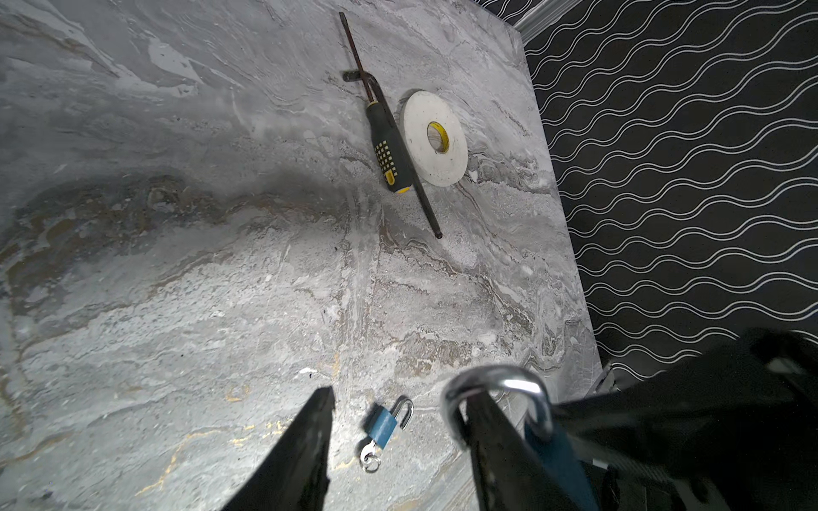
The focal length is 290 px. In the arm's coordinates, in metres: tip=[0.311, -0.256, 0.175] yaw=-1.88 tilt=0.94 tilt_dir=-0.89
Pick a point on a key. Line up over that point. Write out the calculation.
Key: at (370, 457)
Spot straight below the gripper: (269, 360)
Offset right in the picture ≈ 0.095 m
Offset up in the picture ≈ -0.082 m
Picture right, in the arm's axes = (cos(yaw), sin(yaw)) = (cos(-1.88), sin(-1.88)) = (-0.304, -0.953)
Picture up, in the arm's axes = (-sin(yaw), cos(yaw)) = (0.953, -0.304)
Move = offset right × picture right + offset up × picture up = 0.095 × (-0.304, -0.953) + (-0.082) × (0.953, -0.304) = (-0.107, -0.066) m
New position = tip + move = (0.311, -0.256) + (-0.107, -0.066) = (0.204, -0.322) m
Length of the move = √((-0.107)² + (-0.066)²) = 0.126 m
Lined up already (within 0.02 m)? 0.126 ≥ 0.02, so no
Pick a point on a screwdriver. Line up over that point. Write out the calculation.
Screwdriver: at (389, 155)
Spot straight below the gripper: (269, 360)
Offset right in the picture ≈ 0.092 m
Offset up in the picture ≈ 0.187 m
Picture right, in the arm's axes = (cos(yaw), sin(yaw)) = (cos(-1.88), sin(-1.88)) = (-0.304, -0.953)
Picture up, in the arm's axes = (-sin(yaw), cos(yaw)) = (0.953, -0.304)
Move = offset right × picture right + offset up × picture up = 0.092 × (-0.304, -0.953) + 0.187 × (0.953, -0.304) = (0.150, -0.145) m
New position = tip + move = (0.311, -0.256) + (0.150, -0.145) = (0.461, -0.401) m
Length of the move = √(0.150² + (-0.145)²) = 0.209 m
Lined up already (within 0.02 m)? 0.209 ≥ 0.02, so no
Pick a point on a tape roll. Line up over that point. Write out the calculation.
Tape roll: at (435, 137)
Spot straight below the gripper: (269, 360)
Offset right in the picture ≈ 0.179 m
Offset up in the picture ≈ 0.254 m
Picture right, in the arm's axes = (cos(yaw), sin(yaw)) = (cos(-1.88), sin(-1.88)) = (-0.304, -0.953)
Picture up, in the arm's axes = (-sin(yaw), cos(yaw)) = (0.953, -0.304)
Move = offset right × picture right + offset up × picture up = 0.179 × (-0.304, -0.953) + 0.254 × (0.953, -0.304) = (0.188, -0.248) m
New position = tip + move = (0.311, -0.256) + (0.188, -0.248) = (0.499, -0.504) m
Length of the move = √(0.188² + (-0.248)²) = 0.311 m
Lined up already (within 0.02 m)? 0.311 ≥ 0.02, so no
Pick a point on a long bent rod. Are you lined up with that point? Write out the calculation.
Long bent rod: at (424, 208)
Spot straight below the gripper: (269, 360)
Offset right in the picture ≈ 0.160 m
Offset up in the picture ≈ 0.154 m
Picture right, in the arm's axes = (cos(yaw), sin(yaw)) = (cos(-1.88), sin(-1.88)) = (-0.304, -0.953)
Picture up, in the arm's axes = (-sin(yaw), cos(yaw)) = (0.953, -0.304)
Move = offset right × picture right + offset up × picture up = 0.160 × (-0.304, -0.953) + 0.154 × (0.953, -0.304) = (0.098, -0.199) m
New position = tip + move = (0.311, -0.256) + (0.098, -0.199) = (0.409, -0.455) m
Length of the move = √(0.098² + (-0.199)²) = 0.222 m
Lined up (within 0.02 m)? 0.222 ≥ 0.02, so no
